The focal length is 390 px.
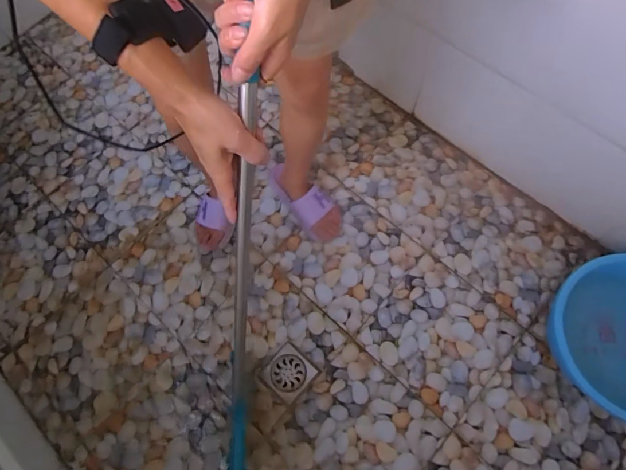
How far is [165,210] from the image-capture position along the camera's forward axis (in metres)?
1.135

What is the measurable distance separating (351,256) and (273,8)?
2.631ft

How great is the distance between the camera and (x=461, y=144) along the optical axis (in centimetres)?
114.8

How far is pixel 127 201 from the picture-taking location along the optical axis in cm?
115.7

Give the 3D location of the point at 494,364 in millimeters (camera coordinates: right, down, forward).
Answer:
(438, 313, 948)

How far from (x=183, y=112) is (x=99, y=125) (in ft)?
3.475

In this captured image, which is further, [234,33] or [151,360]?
[151,360]

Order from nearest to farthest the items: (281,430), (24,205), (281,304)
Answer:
(281,430) → (281,304) → (24,205)

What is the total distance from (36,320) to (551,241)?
4.554 feet

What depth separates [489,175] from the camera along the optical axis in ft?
3.711

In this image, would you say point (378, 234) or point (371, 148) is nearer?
point (378, 234)

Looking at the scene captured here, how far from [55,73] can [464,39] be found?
4.328ft

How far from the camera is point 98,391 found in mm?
962

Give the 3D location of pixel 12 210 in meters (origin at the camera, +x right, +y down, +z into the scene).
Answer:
(-0.898, -0.073, 1.175)

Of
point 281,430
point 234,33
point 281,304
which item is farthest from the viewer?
point 281,304

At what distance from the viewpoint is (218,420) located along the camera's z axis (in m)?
0.929

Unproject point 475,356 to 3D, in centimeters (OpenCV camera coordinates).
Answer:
(39.5, 29.6, 95.6)

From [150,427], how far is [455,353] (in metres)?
0.753

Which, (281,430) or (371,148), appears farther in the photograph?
(371,148)

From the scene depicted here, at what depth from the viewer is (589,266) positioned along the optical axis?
0.929 metres

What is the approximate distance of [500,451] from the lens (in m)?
0.883

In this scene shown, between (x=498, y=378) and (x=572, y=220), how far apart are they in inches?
18.63

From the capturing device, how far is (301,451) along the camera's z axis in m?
0.891
